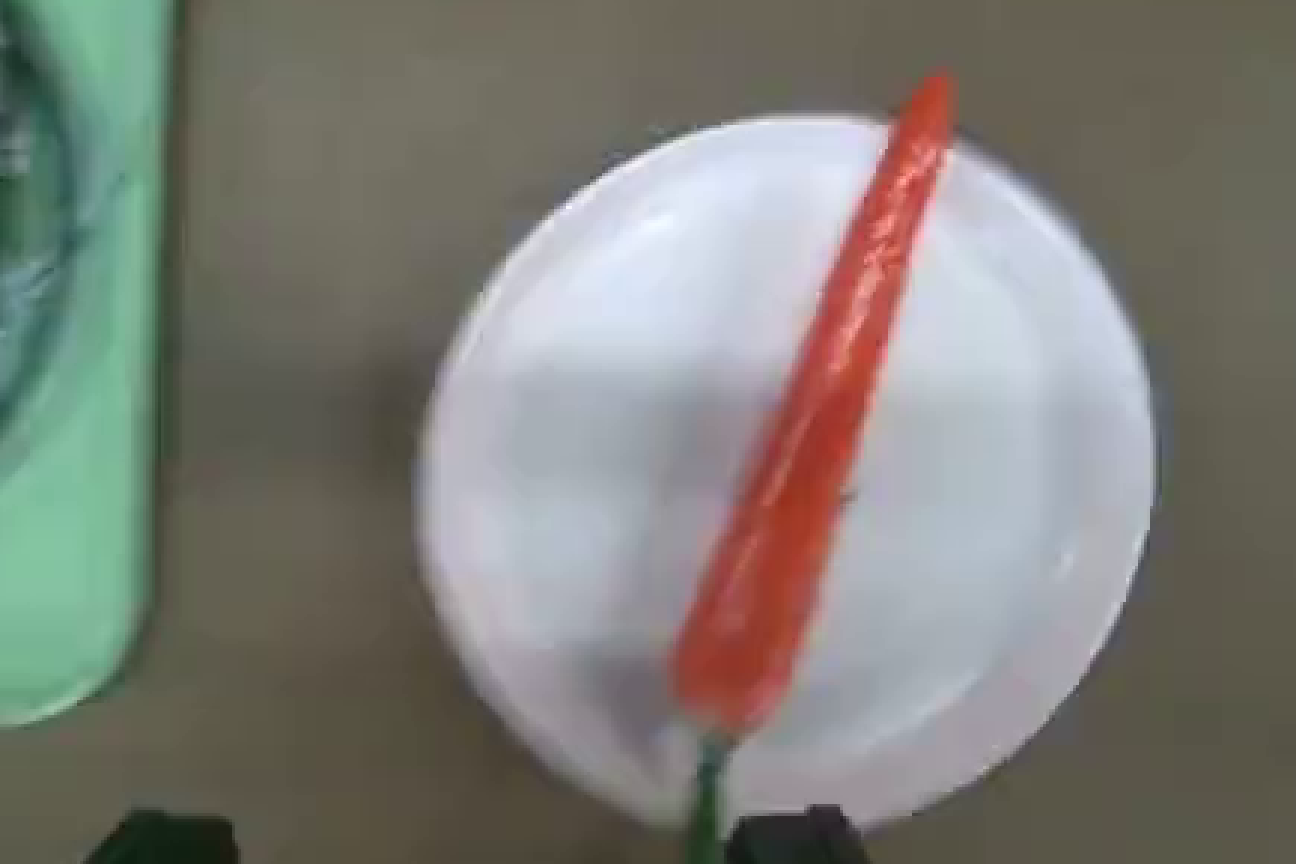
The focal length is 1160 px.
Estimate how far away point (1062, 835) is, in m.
0.32
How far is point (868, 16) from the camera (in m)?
0.29
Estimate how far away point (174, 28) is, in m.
0.28
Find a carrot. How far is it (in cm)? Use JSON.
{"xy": [755, 600], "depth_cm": 29.1}
